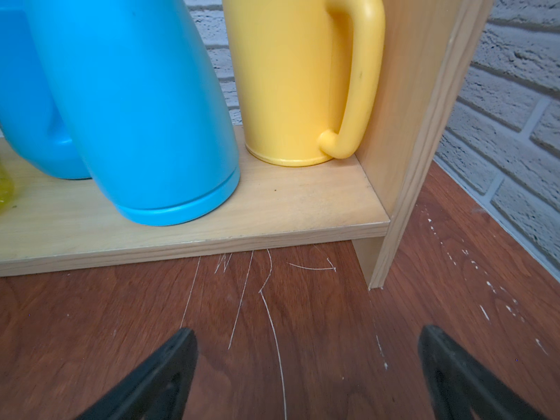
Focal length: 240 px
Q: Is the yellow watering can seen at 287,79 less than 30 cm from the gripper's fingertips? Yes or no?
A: yes
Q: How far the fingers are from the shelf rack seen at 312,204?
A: ~0.087 m
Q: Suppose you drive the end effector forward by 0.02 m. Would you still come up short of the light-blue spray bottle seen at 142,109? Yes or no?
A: yes
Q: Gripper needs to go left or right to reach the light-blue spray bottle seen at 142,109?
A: left
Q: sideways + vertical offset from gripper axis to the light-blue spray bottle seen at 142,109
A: left: 0.080 m / up: 0.076 m
